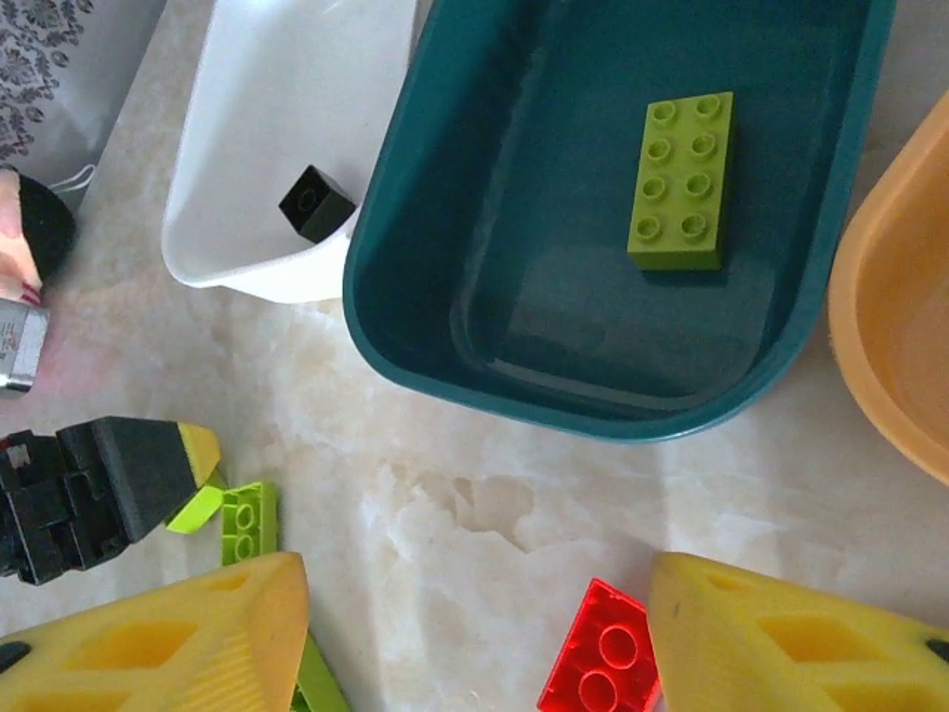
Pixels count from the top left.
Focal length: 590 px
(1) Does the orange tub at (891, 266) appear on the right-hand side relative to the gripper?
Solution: yes
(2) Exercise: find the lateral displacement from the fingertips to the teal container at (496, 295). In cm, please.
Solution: right 1.0 cm
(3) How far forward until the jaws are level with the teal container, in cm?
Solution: 18.3 cm
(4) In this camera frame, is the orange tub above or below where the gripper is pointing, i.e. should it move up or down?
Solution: up
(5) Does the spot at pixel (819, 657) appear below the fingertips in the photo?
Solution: yes
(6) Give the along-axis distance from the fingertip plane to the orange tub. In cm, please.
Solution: 9.2 cm
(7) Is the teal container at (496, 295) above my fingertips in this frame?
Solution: yes
